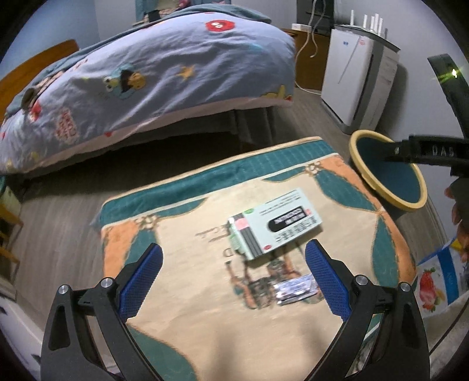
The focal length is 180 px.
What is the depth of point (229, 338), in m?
0.173
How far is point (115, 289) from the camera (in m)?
0.060
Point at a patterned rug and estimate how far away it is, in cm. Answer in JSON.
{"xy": [182, 249], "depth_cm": 25.1}
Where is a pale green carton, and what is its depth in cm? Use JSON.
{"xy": [277, 224], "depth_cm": 25.1}
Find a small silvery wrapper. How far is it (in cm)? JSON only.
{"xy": [296, 290], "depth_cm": 20.3}
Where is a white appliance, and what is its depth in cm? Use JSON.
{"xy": [358, 76], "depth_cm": 57.5}
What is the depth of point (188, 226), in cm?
27.4
